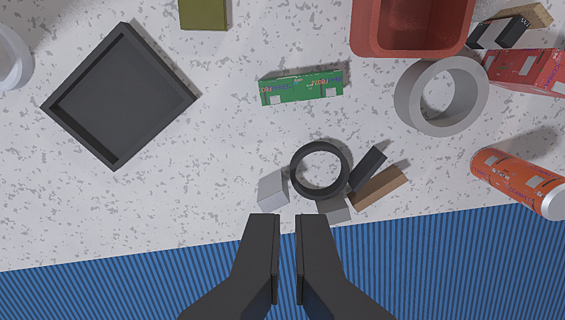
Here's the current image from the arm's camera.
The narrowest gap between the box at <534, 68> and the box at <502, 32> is 2 cm.
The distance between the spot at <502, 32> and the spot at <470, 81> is 6 cm.
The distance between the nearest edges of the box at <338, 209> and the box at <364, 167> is 2 cm.
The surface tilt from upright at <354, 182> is 0 degrees.
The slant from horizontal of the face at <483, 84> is 0 degrees.
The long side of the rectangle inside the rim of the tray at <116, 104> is 15 cm.
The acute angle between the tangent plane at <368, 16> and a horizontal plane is 89 degrees.
